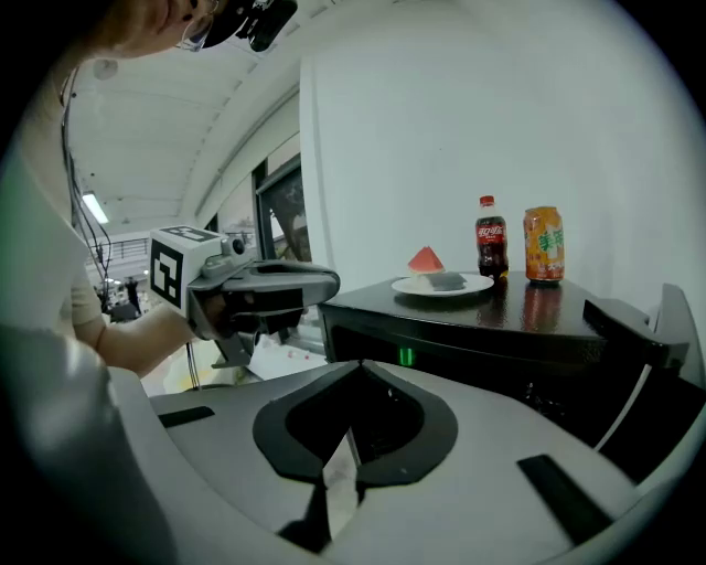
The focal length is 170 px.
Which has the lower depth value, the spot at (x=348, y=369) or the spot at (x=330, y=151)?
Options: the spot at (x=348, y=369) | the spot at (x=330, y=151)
the spot at (x=348, y=369)
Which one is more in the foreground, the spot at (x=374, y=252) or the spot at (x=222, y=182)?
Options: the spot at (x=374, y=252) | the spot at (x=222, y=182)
the spot at (x=374, y=252)
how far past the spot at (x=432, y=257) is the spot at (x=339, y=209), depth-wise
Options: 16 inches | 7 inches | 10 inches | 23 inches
10 inches
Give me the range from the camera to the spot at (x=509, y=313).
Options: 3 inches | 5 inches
5 inches
